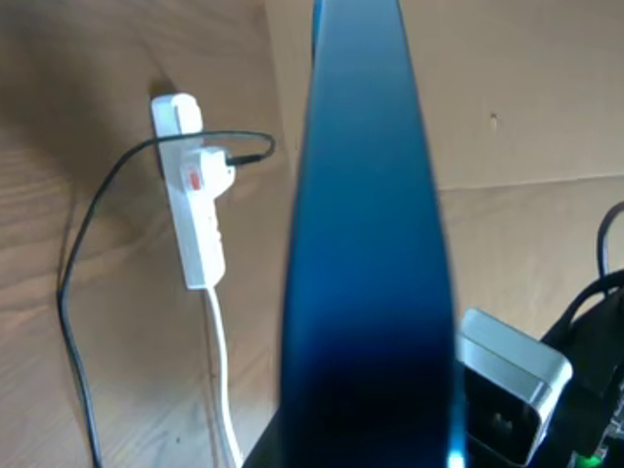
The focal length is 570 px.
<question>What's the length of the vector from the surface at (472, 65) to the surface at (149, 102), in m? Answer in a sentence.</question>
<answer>The distance separating the surface at (472, 65) and the surface at (149, 102) is roughly 0.526 m.</answer>
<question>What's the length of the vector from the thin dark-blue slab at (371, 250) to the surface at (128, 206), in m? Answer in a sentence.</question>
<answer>The distance separating the thin dark-blue slab at (371, 250) and the surface at (128, 206) is roughly 0.502 m.</answer>
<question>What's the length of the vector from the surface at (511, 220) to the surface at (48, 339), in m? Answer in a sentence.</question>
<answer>The distance separating the surface at (511, 220) and the surface at (48, 339) is roughly 0.727 m.</answer>
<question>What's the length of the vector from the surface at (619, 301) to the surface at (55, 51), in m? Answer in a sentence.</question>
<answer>The distance separating the surface at (619, 301) and the surface at (55, 51) is roughly 0.429 m.</answer>
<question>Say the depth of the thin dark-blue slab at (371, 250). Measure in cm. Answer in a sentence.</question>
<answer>The depth of the thin dark-blue slab at (371, 250) is 6.1 cm.</answer>
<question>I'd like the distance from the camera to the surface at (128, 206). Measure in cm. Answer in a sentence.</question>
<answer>Seen from the camera, the surface at (128, 206) lies at a depth of 53.1 cm.</answer>
